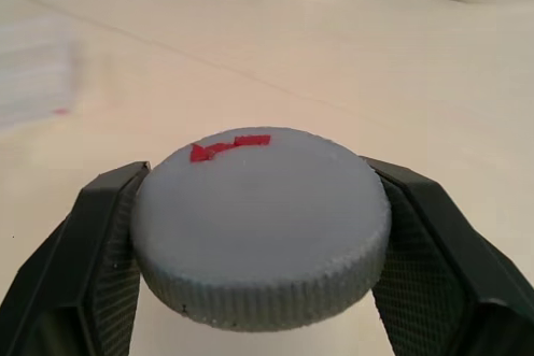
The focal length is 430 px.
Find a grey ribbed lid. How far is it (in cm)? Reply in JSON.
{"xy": [260, 237], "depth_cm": 6.9}
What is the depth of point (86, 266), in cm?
6.2
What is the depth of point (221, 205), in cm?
7.6
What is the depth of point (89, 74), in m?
0.378
